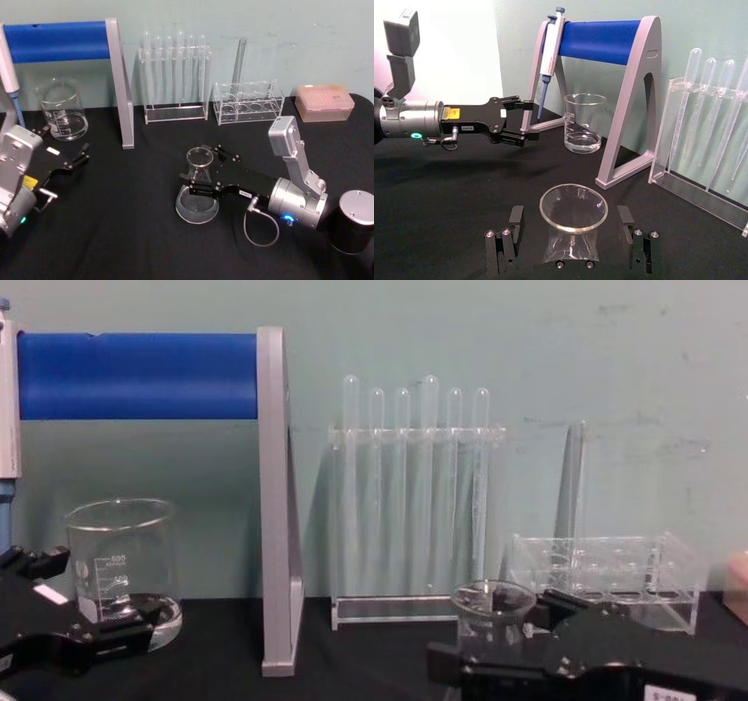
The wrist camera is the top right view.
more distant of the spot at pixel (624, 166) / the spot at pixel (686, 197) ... spot at pixel (624, 166)
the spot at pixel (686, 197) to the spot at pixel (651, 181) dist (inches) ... 2.4
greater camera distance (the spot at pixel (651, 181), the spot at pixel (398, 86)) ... spot at pixel (651, 181)
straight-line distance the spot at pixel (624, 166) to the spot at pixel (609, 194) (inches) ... 3.0
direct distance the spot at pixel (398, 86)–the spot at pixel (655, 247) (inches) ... 13.0
